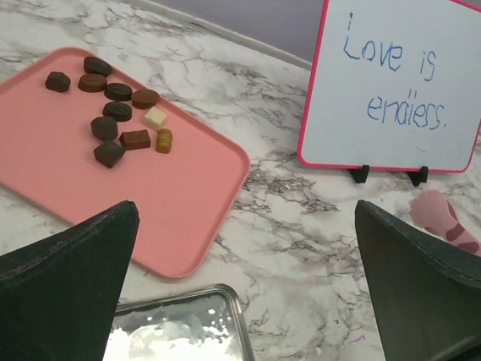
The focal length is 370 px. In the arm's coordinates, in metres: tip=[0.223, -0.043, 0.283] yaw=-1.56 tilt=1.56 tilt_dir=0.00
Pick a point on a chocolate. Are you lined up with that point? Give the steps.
Chocolate: pixel (116, 109)
Going straight down, the gripper lands at: (131, 349)
Offset right in the image ≈ -0.079 m
Offset up in the image ≈ 0.270 m
Image right, in the arm's axes = (cos(yaw), sin(yaw)) = (cos(-1.56), sin(-1.56)) = (0.011, -1.000)
Image up, in the arm's axes = (-sin(yaw), cos(yaw)) = (1.000, 0.011)
Move = offset right * image right + offset up * image up = -0.079 * (0.011, -1.000) + 0.270 * (1.000, 0.011) = (0.269, 0.082) m
Goal = tip + move = (0.223, -0.043) + (0.269, 0.082) = (0.492, 0.039) m
Length of the move = sqrt(0.269^2 + 0.082^2) = 0.281 m
Lined up (within 0.02 m)? 0.281 >= 0.02, so no
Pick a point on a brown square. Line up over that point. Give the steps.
Brown square: pixel (133, 139)
Going straight down, the gripper lands at: (131, 349)
Offset right in the image ≈ -0.049 m
Offset up in the image ≈ 0.232 m
Image right, in the arm's axes = (cos(yaw), sin(yaw)) = (cos(-1.56), sin(-1.56)) = (0.011, -1.000)
Image up, in the arm's axes = (-sin(yaw), cos(yaw)) = (1.000, 0.011)
Move = offset right * image right + offset up * image up = -0.049 * (0.011, -1.000) + 0.232 * (1.000, 0.011) = (0.231, 0.052) m
Goal = tip + move = (0.223, -0.043) + (0.231, 0.052) = (0.454, 0.009) m
Length of the move = sqrt(0.231^2 + 0.052^2) = 0.237 m
Lined up to begin with (within 0.02 m)? 0.237 >= 0.02, so no
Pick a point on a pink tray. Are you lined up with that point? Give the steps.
Pink tray: pixel (16, 134)
Going straight down, the gripper lands at: (131, 349)
Offset right in the image ≈ -0.171 m
Offset up in the image ≈ 0.204 m
Image right, in the arm's axes = (cos(yaw), sin(yaw)) = (cos(-1.56), sin(-1.56)) = (0.011, -1.000)
Image up, in the arm's axes = (-sin(yaw), cos(yaw)) = (1.000, 0.011)
Move = offset right * image right + offset up * image up = -0.171 * (0.011, -1.000) + 0.204 * (1.000, 0.011) = (0.202, 0.173) m
Goal = tip + move = (0.223, -0.043) + (0.202, 0.173) = (0.425, 0.130) m
Length of the move = sqrt(0.202^2 + 0.173^2) = 0.266 m
Lined up (within 0.02 m)? 0.266 >= 0.02, so no
